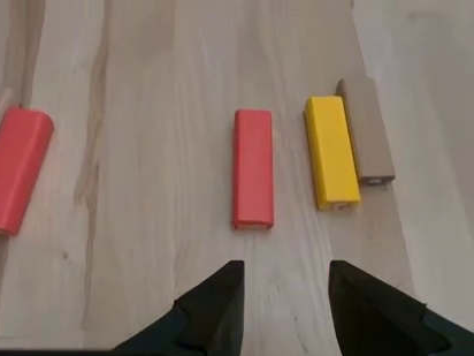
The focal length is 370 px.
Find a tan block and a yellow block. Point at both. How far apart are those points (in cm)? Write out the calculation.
Tan block: pixel (368, 130), depth ≈ 24.1 cm
Yellow block: pixel (329, 150), depth ≈ 23.3 cm
Gap in the image plane ≈ 3.1 cm
Depth gap = 24.1 − 23.3 = 0.8 cm
Distance = √(gap in the image plane² + depth gap²) = √(3.1² + 0.8²) = 3.2 cm
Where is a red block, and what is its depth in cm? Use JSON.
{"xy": [253, 183], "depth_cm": 22.1}
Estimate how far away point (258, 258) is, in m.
0.220
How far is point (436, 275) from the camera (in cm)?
22.5
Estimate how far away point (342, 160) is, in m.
0.231
